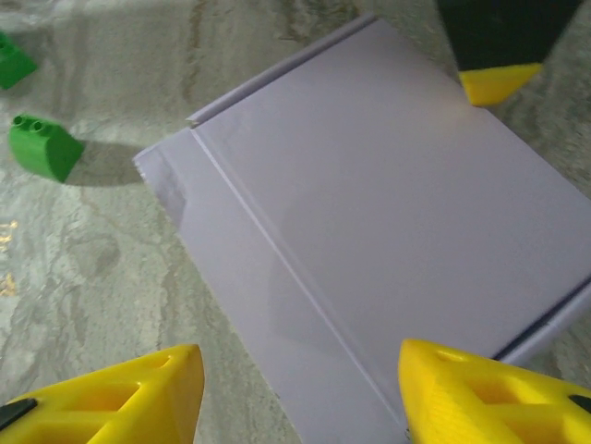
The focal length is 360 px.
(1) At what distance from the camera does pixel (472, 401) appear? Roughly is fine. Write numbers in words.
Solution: six centimetres
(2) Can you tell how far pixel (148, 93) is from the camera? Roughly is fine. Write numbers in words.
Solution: twenty-eight centimetres
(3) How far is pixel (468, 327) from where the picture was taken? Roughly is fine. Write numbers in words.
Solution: sixteen centimetres
